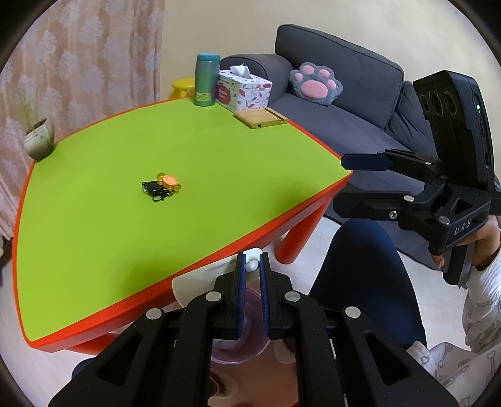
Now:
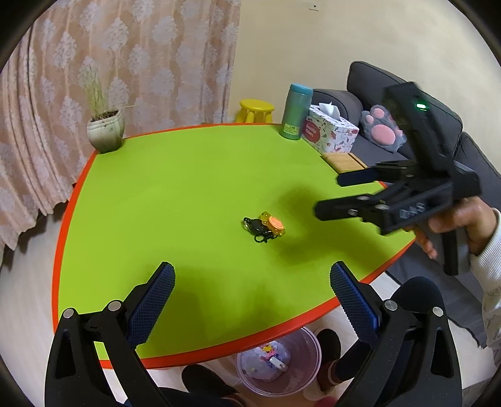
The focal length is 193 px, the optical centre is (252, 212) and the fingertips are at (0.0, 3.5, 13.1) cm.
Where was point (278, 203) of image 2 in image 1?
[179, 164]
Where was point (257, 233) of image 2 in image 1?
[154, 194]
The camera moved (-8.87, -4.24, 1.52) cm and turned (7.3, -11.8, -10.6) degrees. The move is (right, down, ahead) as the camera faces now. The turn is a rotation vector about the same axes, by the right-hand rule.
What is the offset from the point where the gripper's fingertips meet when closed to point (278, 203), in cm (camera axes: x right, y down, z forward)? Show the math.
Match in image 1: (179, 164)
Lens distortion: too large to triangulate
Depth by eye: about 31.7 cm
Right of the camera = (x - centre x) * depth / focal length = (278 - 252) * 31.7 / 193 = 4.3 cm
Down from the camera = (y - centre y) * depth / focal length = (203 - 212) * 31.7 / 193 = -1.5 cm
From the fingertips = (right, down, depth) - fingertips = (4.3, -1.5, 31.7) - (0.0, 3.5, 13.1) = (4.3, -5.0, 18.6) cm
If I closed now, would that point be between the fingertips? no
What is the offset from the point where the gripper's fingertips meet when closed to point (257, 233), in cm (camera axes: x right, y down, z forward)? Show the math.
Match in image 1: (154, 194)
Lens distortion: too large to triangulate
Depth by eye: about 26.2 cm
Right of the camera = (x - centre x) * depth / focal length = (257 - 252) * 26.2 / 193 = 0.7 cm
Down from the camera = (y - centre y) * depth / focal length = (233 - 212) * 26.2 / 193 = 2.9 cm
From the fingertips = (right, down, depth) - fingertips = (0.7, 2.9, 26.2) - (0.0, 3.5, 13.1) = (0.7, -0.6, 13.1) cm
If I closed now, would that point be between the fingertips? no
